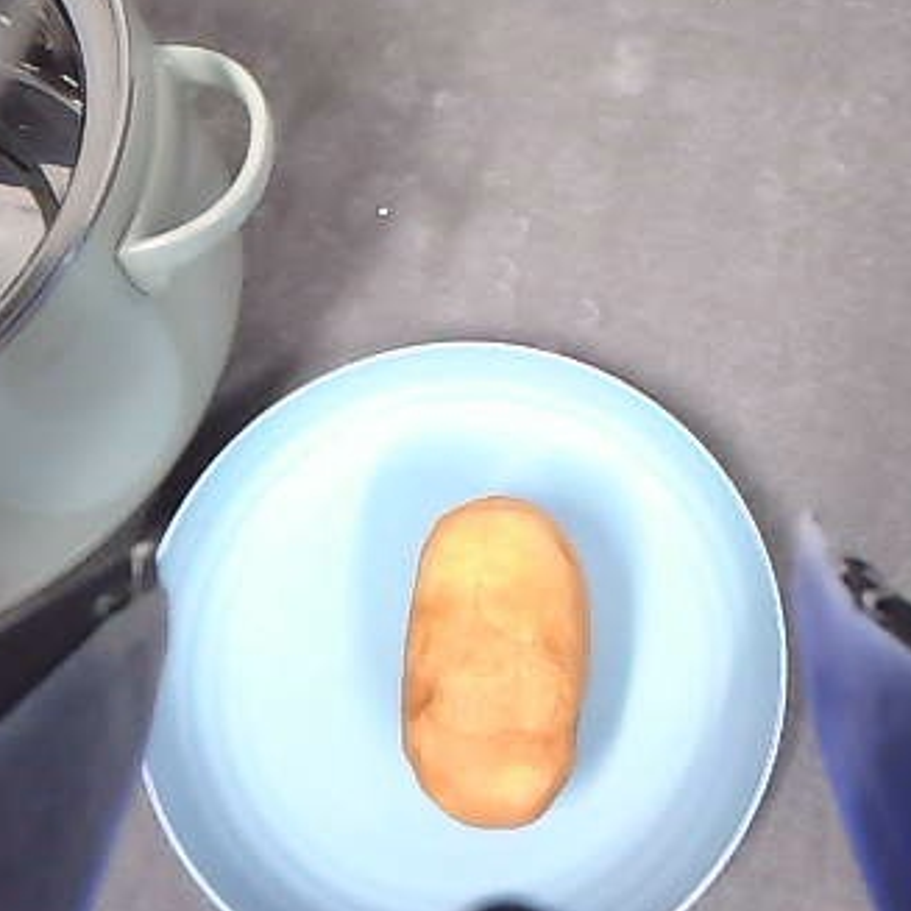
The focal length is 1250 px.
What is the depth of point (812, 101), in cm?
48.9
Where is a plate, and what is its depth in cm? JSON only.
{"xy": [293, 809], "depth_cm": 38.3}
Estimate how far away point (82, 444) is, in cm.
36.9
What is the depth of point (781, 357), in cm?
44.3
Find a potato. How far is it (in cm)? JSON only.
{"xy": [500, 608], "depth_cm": 35.1}
